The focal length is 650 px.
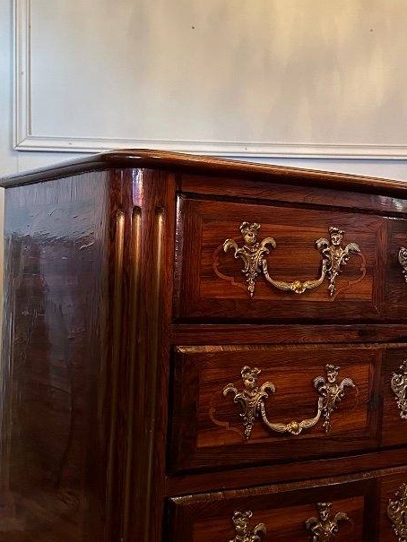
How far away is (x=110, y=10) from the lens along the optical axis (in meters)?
2.00

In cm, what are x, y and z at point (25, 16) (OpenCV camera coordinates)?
(-52, -75, 202)

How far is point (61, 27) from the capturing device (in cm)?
201

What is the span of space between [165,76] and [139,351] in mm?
1263

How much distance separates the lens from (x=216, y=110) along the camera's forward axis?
199 cm

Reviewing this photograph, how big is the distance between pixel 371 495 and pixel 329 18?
1.45 metres

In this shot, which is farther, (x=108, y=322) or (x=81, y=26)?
(x=81, y=26)

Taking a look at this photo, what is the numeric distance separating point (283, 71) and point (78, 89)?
618 millimetres

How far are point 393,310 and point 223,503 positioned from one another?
0.46 m

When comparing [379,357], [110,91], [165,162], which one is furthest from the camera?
[110,91]

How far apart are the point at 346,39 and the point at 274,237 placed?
1191 mm

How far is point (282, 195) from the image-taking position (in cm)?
104

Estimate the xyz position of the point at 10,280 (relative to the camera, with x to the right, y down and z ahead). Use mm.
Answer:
(-364, 21, 1275)

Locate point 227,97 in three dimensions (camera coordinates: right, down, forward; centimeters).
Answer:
(8, -52, 199)

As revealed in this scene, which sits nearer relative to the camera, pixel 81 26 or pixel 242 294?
pixel 242 294

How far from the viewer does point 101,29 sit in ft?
6.57

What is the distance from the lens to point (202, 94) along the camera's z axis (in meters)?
2.00

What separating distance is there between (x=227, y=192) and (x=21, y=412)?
1.86ft

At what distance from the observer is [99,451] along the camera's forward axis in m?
0.96

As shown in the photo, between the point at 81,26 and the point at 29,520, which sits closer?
the point at 29,520

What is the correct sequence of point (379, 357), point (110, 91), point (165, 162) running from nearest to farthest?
1. point (165, 162)
2. point (379, 357)
3. point (110, 91)

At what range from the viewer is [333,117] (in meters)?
1.98

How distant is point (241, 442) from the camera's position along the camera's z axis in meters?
1.01
